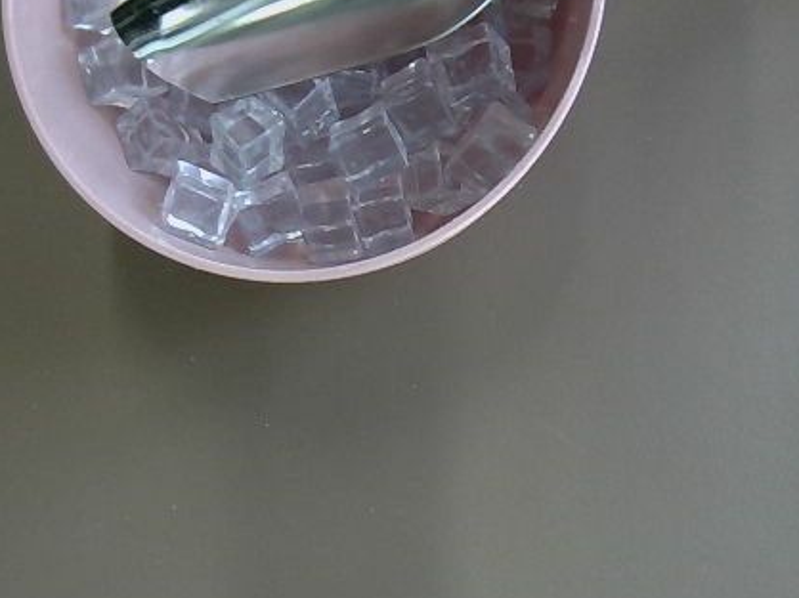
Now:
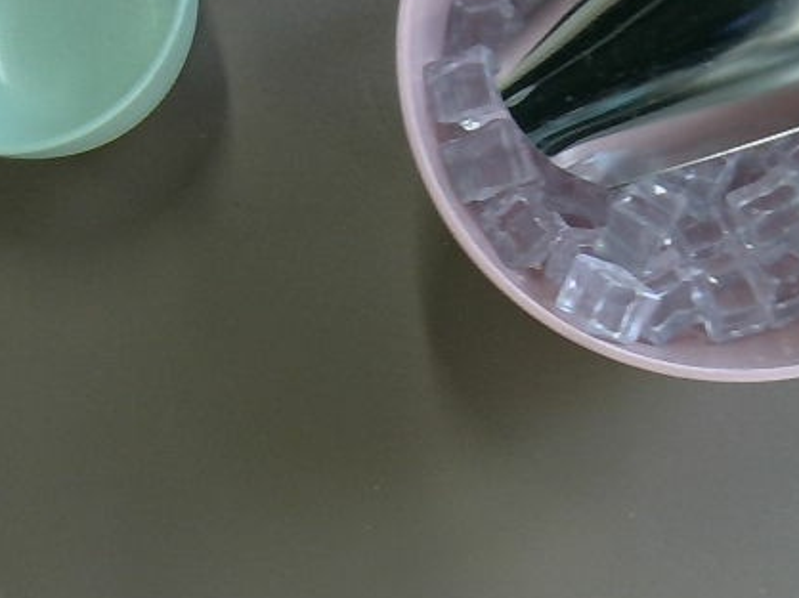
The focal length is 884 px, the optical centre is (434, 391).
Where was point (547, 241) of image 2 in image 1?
[173, 150]
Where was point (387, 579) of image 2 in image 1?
[45, 456]
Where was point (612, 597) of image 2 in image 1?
[241, 497]
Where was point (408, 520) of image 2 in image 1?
[71, 405]
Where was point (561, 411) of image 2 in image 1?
[220, 321]
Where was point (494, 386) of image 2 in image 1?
[164, 291]
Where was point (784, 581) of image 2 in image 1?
[396, 502]
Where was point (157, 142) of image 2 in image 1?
out of view
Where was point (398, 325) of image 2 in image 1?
[88, 225]
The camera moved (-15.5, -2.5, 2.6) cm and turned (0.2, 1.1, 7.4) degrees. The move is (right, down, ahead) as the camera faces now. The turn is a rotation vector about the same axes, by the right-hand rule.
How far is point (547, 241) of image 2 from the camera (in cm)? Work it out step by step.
Same point in image 1: (173, 150)
Lens distortion: small
With the camera's turn undone = (173, 150) rotated by (-0.2, -1.1, -7.4) degrees = (126, 189)
Disparity in x = 126 - 547 = -421 px
Pixels from centre = 126 - 434 = -308 px
Depth = (focal length · move right - pixels from centre · move ahead) / disparity = (884 · (-15.5) - (-308) · 2.6) / (-421) = (-13702 - (-800.8)) / (-421) = -12901.2 / (-421) = 30.6 cm
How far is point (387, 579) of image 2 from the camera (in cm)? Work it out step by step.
Same point in image 1: (45, 456)
Lens distortion: small
With the camera's turn undone = (45, 456) rotated by (-0.2, -1.1, -7.4) degrees = (36, 511)
Disparity in x = 36 - 387 = -351 px
Pixels from centre = 36 - 434 = -398 px
Depth = (focal length · move right - pixels from centre · move ahead) / disparity = (884 · (-15.5) - (-398) · 2.6) / (-351) = (-13702 - (-1034.8)) / (-351) = -12667.2 / (-351) = 36.1 cm
